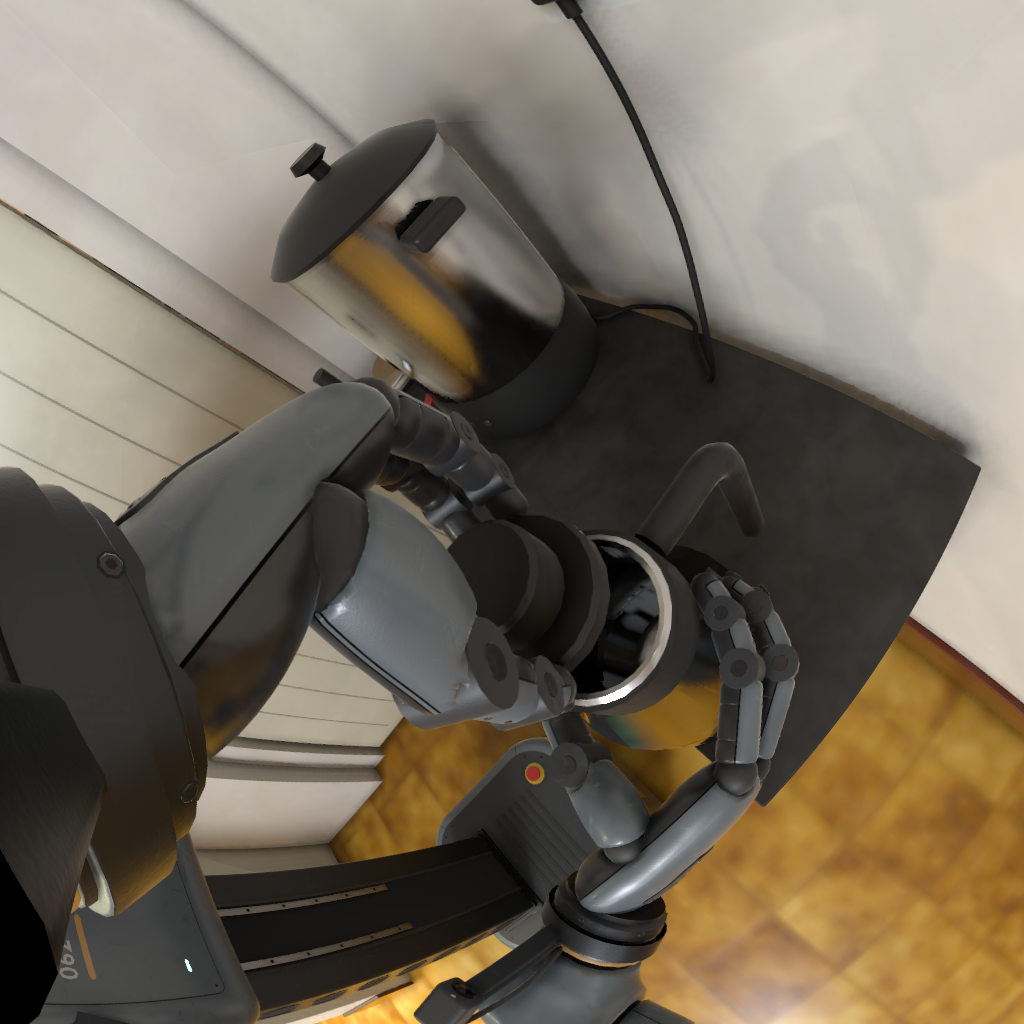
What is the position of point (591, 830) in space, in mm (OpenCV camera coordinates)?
(35, 140, 187)

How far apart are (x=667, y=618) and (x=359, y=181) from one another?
14.08 inches

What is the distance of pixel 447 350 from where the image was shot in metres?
0.429

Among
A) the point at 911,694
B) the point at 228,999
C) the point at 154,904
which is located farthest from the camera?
the point at 911,694

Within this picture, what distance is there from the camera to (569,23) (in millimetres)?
205

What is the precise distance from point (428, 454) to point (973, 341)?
1.128 feet

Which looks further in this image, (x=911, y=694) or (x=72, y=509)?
(x=911, y=694)

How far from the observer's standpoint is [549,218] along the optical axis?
484 millimetres

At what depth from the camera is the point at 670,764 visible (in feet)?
3.399

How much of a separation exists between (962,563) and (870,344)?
356mm

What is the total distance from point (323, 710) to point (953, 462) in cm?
144.2

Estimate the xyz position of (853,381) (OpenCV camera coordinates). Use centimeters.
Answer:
(30.6, -11.7, 36.3)

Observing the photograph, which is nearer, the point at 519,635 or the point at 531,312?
the point at 519,635

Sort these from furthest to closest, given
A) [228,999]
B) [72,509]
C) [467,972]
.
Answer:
[467,972], [228,999], [72,509]

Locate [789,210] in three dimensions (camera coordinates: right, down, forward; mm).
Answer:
(185, -200, 253)

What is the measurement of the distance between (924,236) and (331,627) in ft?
1.106

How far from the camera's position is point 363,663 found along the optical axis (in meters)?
0.092

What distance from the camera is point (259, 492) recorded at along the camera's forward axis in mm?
70

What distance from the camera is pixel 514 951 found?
0.166 metres

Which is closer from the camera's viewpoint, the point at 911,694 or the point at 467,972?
the point at 911,694

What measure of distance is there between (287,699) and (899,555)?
1312 millimetres

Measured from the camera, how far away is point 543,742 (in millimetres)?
984

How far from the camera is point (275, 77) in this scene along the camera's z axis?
438 millimetres
